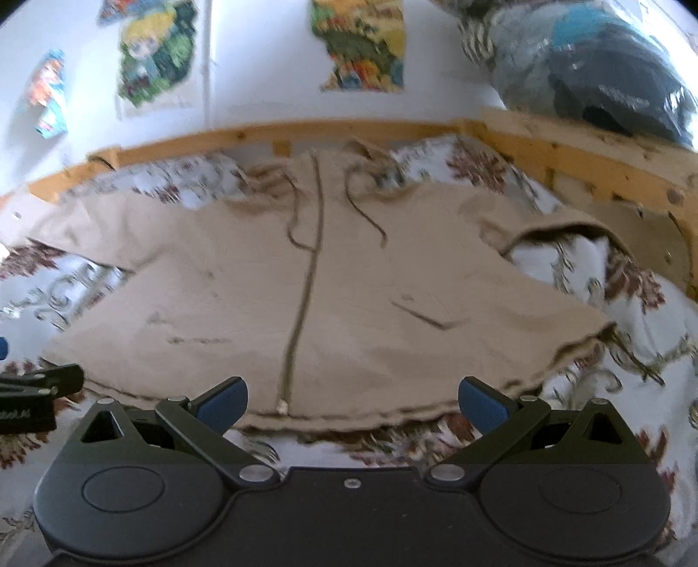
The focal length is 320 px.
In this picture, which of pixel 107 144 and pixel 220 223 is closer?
pixel 220 223

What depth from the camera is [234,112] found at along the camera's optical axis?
744mm

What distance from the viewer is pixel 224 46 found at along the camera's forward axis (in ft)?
2.077

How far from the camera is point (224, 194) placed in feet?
2.291

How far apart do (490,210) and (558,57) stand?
1.115ft

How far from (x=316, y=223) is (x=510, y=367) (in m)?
0.431

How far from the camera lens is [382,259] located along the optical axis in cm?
48.9

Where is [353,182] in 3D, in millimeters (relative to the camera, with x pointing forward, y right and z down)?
(600, -1, -230)

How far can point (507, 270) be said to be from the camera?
38.2 cm

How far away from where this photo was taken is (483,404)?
103mm

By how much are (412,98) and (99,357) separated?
37.01 inches

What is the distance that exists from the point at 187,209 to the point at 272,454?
1.901 feet

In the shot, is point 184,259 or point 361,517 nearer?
point 361,517

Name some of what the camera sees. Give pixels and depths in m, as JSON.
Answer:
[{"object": "beige hooded jacket", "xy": [331, 296], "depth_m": 0.397}, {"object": "white wall", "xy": [261, 65], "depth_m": 0.688}]

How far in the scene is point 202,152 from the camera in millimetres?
728

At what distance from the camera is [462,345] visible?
29.4cm

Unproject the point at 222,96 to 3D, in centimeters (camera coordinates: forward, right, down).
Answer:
(71.3, -36.0, -56.3)

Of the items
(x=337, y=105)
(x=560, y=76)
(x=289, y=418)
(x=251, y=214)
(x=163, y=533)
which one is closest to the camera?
(x=163, y=533)
